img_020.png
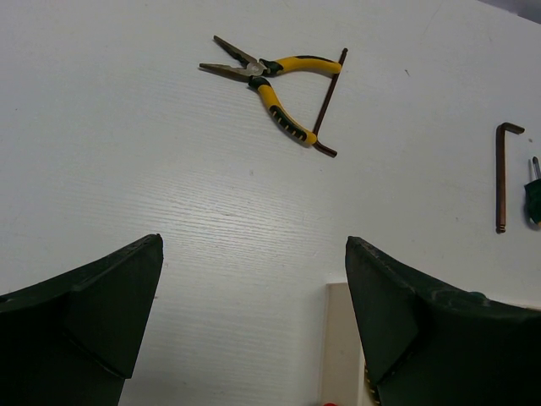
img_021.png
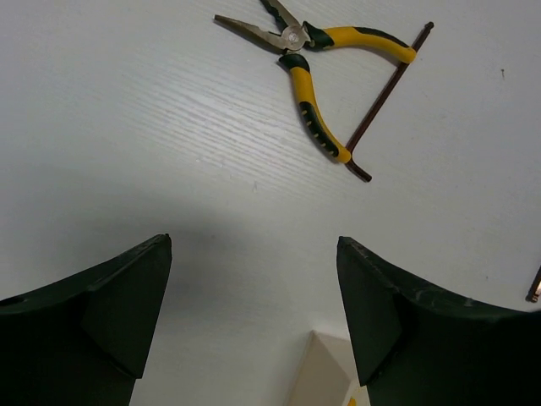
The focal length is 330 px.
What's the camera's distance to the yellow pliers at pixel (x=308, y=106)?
25.9 cm
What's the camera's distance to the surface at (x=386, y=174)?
29.6 cm
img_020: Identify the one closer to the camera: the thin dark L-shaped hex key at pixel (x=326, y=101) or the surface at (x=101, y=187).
the surface at (x=101, y=187)
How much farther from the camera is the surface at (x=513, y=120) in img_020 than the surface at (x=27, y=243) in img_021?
22.6 cm
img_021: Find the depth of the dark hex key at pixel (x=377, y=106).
28.3 cm
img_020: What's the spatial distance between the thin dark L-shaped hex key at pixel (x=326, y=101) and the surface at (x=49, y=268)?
33.2 cm
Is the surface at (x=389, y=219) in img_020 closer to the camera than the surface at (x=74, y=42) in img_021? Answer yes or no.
no
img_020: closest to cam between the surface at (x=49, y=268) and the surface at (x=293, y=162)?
the surface at (x=49, y=268)
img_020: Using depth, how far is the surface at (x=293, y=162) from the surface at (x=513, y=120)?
34.3 cm
